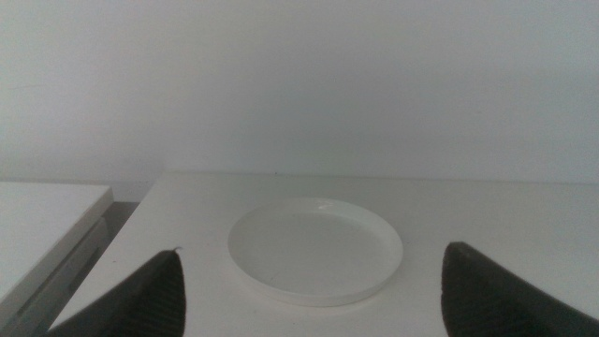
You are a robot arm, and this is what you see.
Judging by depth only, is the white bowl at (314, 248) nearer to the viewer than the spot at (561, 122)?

Yes.

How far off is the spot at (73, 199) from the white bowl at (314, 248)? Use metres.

About 0.35 m.

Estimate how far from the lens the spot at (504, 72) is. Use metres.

I'd say 0.59 m.

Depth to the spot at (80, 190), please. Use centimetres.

The camera is 62 cm from the spot at (80, 190).

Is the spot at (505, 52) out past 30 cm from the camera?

Yes.

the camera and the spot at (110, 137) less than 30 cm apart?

No.

